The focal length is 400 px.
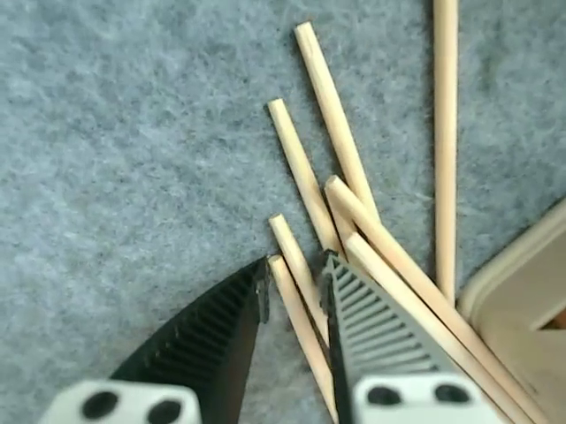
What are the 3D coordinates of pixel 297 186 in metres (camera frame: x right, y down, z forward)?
(0.004, -0.007, 0.116)

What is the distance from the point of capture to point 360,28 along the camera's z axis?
0.104m

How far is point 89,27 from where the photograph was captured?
0.096 metres

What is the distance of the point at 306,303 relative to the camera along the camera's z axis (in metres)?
0.127

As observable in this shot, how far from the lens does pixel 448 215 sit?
0.399ft

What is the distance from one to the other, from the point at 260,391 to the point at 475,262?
85 millimetres

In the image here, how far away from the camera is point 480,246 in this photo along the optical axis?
0.131 meters

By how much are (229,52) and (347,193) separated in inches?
1.87

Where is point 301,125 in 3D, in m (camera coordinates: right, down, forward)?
(0.005, -0.024, 0.110)

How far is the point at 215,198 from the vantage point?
11.4cm

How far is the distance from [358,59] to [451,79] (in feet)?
0.083

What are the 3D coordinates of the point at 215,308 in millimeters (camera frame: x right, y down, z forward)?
(-17, 25, 103)

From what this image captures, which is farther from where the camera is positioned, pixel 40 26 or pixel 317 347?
pixel 317 347

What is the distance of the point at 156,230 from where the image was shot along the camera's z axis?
11.5 centimetres

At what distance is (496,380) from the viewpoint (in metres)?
0.139

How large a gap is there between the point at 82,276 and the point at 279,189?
6.3cm

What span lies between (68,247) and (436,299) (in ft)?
0.359

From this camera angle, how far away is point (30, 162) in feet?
0.344

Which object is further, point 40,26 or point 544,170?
point 544,170

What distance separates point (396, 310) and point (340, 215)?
0.030 m

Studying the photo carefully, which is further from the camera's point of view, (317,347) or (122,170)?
(317,347)
